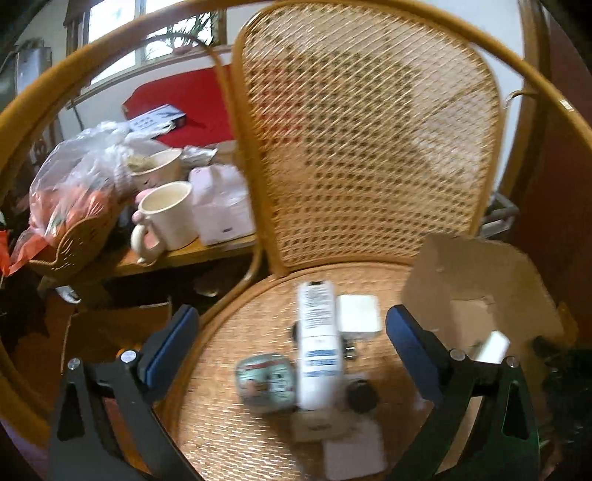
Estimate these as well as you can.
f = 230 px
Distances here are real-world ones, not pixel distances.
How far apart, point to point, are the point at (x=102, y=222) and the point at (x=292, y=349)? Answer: My estimate is 376 mm.
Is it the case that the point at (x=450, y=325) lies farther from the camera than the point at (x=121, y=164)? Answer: No.
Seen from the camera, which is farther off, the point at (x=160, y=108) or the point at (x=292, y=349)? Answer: The point at (x=160, y=108) sits farther back.
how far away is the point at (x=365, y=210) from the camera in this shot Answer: The point at (x=365, y=210) sits about 298 mm away.
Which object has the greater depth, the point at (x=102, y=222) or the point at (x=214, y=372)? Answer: The point at (x=102, y=222) is more distant.
